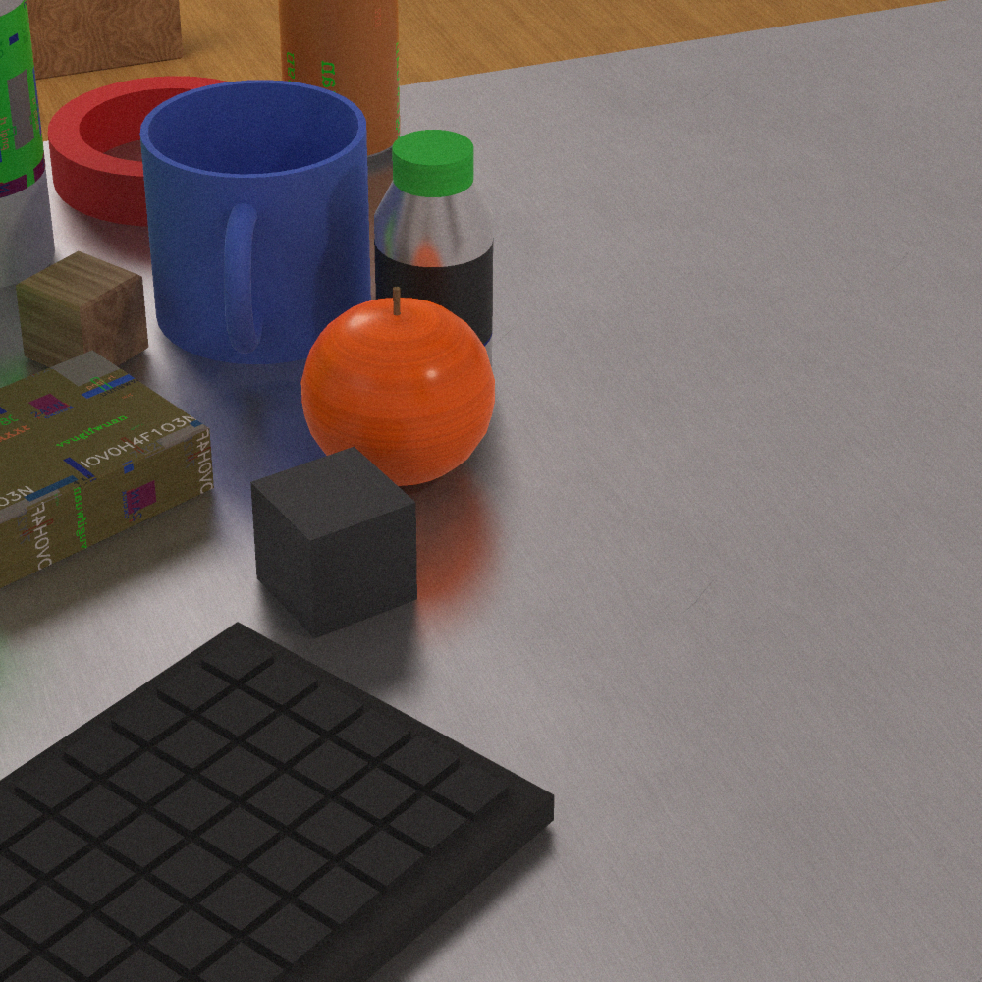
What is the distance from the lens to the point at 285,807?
25.91 inches

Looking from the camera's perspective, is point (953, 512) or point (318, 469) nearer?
point (318, 469)

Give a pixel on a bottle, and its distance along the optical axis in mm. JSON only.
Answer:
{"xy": [437, 230], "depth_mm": 838}

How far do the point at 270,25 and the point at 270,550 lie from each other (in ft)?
9.531

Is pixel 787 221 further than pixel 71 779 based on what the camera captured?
Yes

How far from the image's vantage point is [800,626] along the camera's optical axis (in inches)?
29.83

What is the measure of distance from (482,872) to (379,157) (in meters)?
0.472

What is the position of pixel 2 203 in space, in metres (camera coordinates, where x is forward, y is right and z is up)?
(0.923, -0.197, 0.116)

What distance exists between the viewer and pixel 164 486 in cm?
80.3

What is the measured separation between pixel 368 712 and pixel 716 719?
11.1 centimetres

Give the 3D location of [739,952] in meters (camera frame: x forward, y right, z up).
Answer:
(0.636, 0.069, -0.128)

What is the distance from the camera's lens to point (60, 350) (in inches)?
34.58

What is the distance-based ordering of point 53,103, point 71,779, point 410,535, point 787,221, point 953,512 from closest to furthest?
point 71,779 < point 410,535 < point 953,512 < point 787,221 < point 53,103

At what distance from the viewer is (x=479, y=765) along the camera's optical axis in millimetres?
678

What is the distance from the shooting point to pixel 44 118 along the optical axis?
3272 millimetres

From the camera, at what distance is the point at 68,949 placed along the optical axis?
61.2 centimetres

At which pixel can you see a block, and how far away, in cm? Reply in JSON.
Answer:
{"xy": [335, 541], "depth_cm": 73.4}

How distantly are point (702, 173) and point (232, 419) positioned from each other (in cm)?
28.4

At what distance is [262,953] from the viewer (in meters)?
0.615
